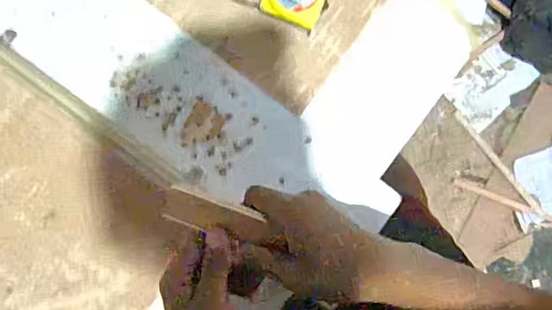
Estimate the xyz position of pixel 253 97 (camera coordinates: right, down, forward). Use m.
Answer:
(-0.023, -0.064, 0.529)

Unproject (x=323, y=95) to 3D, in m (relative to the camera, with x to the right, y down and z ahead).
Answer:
(0.056, -0.070, 0.547)

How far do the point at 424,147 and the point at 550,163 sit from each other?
0.415 meters

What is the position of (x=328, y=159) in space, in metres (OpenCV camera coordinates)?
(0.061, 0.004, 0.541)

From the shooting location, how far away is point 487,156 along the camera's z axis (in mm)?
1350

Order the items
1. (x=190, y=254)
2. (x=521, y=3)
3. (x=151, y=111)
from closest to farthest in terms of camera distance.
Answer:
(x=190, y=254), (x=151, y=111), (x=521, y=3)

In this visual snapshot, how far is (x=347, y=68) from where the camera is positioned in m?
0.553

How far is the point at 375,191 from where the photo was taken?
0.537 metres

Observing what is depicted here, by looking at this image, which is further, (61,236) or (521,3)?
(521,3)

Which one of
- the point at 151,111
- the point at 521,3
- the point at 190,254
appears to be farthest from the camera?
the point at 521,3

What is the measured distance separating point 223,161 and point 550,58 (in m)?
1.248

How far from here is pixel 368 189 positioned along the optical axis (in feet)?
1.763

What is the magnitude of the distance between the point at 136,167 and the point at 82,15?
174 millimetres

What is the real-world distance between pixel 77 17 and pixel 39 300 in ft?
1.000

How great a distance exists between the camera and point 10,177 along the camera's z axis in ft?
1.759

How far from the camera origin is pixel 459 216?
1.383 metres

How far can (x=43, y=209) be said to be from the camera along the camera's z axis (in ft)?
1.765

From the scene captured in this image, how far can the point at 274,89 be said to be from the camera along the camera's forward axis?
540mm

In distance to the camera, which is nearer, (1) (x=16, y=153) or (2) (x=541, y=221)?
(1) (x=16, y=153)

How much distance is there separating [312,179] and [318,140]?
44 millimetres

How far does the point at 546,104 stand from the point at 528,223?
364 mm

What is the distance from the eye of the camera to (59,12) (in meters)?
0.522

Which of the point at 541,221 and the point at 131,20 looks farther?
the point at 541,221
